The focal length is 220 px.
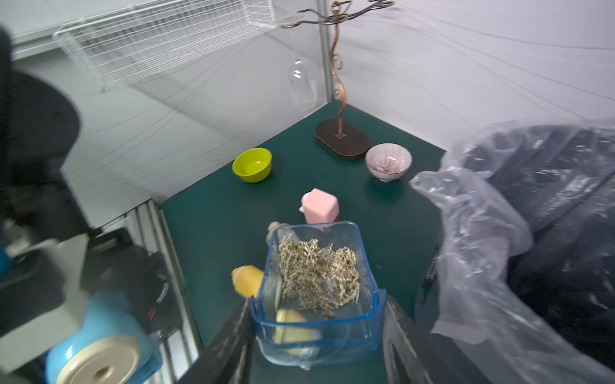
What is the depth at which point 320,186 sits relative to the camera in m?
0.609

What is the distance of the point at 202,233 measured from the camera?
1.812ft

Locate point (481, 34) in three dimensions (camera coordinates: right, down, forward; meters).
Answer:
(0.334, -0.288, 0.435)

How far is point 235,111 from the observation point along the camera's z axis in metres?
0.672

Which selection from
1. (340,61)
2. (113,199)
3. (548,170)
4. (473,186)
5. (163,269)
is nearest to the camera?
(473,186)

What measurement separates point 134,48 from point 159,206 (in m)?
0.389

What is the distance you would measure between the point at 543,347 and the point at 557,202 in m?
0.189

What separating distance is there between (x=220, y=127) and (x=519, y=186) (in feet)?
2.276

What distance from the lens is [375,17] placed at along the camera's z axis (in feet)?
1.922

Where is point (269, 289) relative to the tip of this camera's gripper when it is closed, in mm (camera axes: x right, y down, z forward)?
(-23, -4, 11)

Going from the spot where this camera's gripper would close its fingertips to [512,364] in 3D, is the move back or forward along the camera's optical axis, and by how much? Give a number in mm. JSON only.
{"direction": "forward", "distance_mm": 31}

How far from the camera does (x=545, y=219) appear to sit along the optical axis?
248mm

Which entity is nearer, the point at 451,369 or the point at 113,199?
the point at 451,369

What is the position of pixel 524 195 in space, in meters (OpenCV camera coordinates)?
(0.243, 0.010, 0.250)

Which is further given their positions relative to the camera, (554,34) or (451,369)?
(554,34)

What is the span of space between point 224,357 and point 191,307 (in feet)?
1.539

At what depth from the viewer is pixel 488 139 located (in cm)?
21.4

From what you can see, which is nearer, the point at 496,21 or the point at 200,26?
the point at 496,21

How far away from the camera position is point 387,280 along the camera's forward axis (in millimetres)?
424

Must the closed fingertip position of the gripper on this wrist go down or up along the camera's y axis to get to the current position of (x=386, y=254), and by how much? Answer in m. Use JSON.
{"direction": "down", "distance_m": 0.083}

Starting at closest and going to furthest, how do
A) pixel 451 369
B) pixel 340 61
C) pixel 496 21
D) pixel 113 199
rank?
pixel 451 369
pixel 496 21
pixel 113 199
pixel 340 61

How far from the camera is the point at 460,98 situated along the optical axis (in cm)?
53.0

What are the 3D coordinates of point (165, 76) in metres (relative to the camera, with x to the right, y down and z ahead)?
(-0.365, -0.252, 0.522)

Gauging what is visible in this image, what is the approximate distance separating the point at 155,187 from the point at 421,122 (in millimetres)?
809

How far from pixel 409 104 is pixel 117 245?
70.5cm

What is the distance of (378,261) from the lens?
1.477ft

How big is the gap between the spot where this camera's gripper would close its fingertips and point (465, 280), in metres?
0.116
